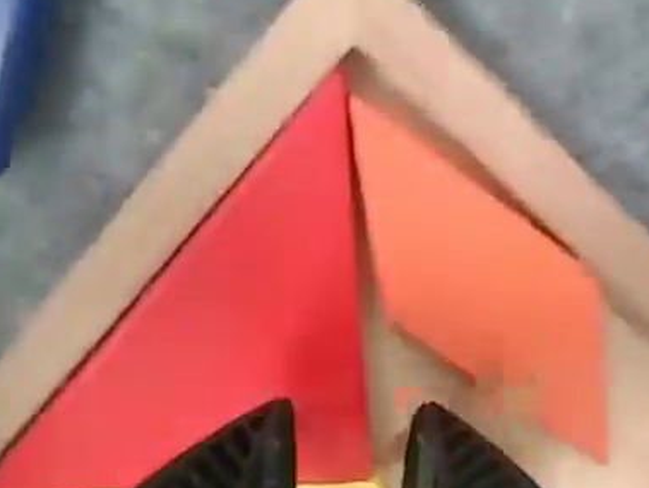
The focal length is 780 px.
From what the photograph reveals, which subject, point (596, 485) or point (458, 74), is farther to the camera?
point (596, 485)

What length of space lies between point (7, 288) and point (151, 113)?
0.136ft

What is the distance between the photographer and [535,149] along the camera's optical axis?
0.412ft

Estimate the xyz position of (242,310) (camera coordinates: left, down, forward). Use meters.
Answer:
(0.014, 0.011, 0.133)

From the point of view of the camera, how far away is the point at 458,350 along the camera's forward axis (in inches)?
5.40

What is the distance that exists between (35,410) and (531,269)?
9.1 centimetres

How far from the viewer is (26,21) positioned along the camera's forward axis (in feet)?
0.407

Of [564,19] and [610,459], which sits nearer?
[564,19]

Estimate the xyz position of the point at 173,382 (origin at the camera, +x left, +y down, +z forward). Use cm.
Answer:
(2.7, 2.5, 13.7)

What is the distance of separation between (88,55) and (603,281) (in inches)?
3.73

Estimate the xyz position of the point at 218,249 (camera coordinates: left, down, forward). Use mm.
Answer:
(18, 1, 130)

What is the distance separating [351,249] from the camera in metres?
0.130

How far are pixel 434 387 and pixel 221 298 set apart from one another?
4.4cm

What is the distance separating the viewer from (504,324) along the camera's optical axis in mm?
135

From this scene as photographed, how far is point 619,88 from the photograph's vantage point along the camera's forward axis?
129 mm

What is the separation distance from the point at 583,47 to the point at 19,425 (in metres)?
0.117

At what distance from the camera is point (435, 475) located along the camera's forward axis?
11.0 centimetres

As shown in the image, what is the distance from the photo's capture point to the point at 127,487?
0.143 metres

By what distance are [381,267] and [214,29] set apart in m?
0.048

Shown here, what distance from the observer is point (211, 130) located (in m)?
0.124
